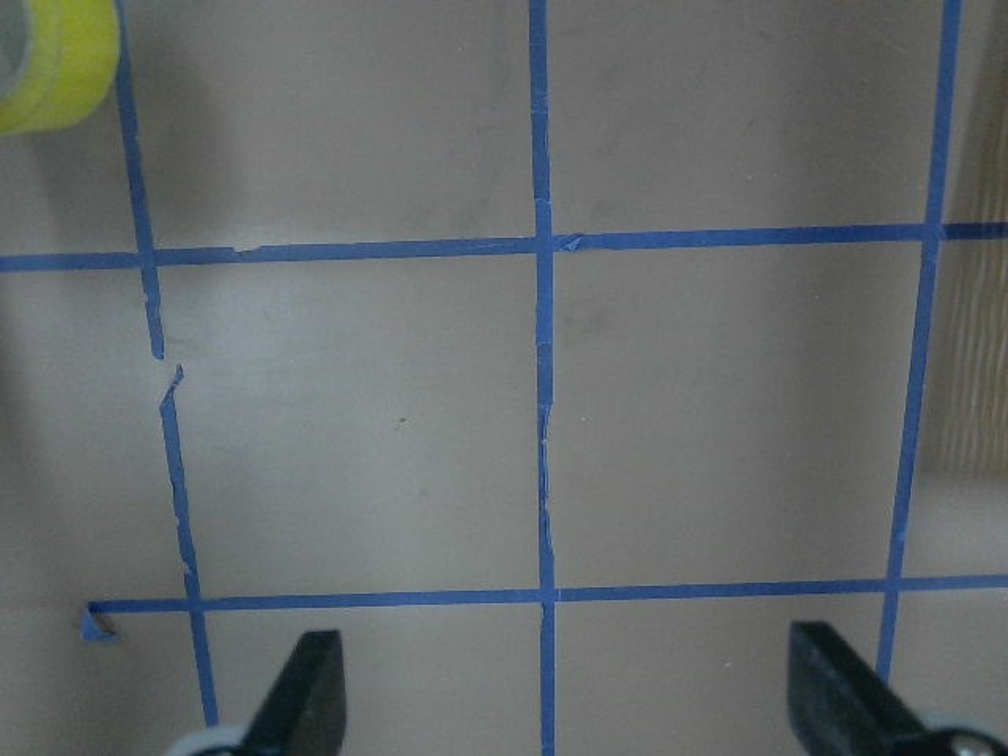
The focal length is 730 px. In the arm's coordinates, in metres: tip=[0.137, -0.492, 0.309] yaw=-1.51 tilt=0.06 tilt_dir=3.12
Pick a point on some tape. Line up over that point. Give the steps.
Tape: at (65, 71)
Where the gripper would land: (529, 382)
Gap right in the image: about -0.234 m
Gap up in the image: about 0.180 m
Image right, in the arm's axes = (cos(yaw), sin(yaw)) = (cos(-1.51), sin(-1.51)) = (0.061, -0.998)
Image up, in the arm's axes = (-sin(yaw), cos(yaw)) = (0.998, 0.061)
Move = gap right * image right + gap up * image up = -0.234 * (0.061, -0.998) + 0.180 * (0.998, 0.061) = (0.165, 0.245) m
Goal = tip + move = (0.137, -0.492) + (0.165, 0.245) = (0.302, -0.247) m
Distance to move = sqrt(0.165^2 + 0.245^2) = 0.295 m
Lined up to begin with (within 0.02 m)? 0.295 >= 0.02, so no
